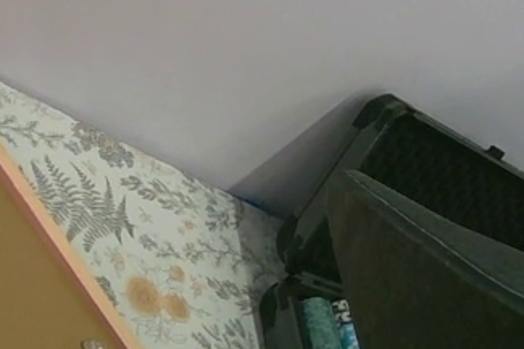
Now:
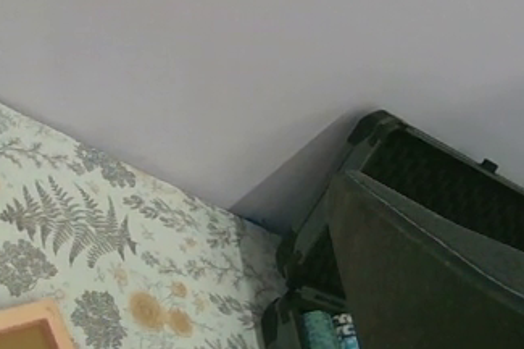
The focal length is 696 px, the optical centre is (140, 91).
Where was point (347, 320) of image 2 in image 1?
[346, 307]
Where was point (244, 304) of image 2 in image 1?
[242, 288]
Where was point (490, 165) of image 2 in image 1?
[497, 152]
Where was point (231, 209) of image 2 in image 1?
[230, 190]
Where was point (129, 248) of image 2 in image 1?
[127, 230]
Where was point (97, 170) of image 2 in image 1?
[94, 150]
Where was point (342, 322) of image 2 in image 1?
[341, 308]
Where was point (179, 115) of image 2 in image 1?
[180, 95]
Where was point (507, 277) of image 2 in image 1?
on the gripper
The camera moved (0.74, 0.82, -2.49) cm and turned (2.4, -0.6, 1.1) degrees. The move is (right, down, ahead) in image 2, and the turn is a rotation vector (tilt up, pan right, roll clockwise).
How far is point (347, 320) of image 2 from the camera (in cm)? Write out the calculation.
In image 1: (346, 307)
Lens distortion: small
With the camera's turn undone = (346, 307) rotated by (-2.4, 0.6, -1.1) degrees = (361, 336)
Shift in y = 336 − 320 = 16 px
Pixels from centre = 336 − 91 = 245 px
Depth = (focal length × move down − pixels from centre × move ahead) / shift = (696 × 0.82 − 245 × (-2.49)) / 16 = (570.72 − (-610.05)) / 16 = 1180.77 / 16 = 73.8 cm
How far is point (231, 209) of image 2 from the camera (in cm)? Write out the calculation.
In image 1: (230, 190)
Lens distortion: small
With the camera's turn undone = (230, 190) rotated by (-2.4, 0.6, -1.1) degrees = (240, 218)
Shift in x = 240 − 231 = 9 px, too small to triangulate
Depth ≈ 86.4 cm
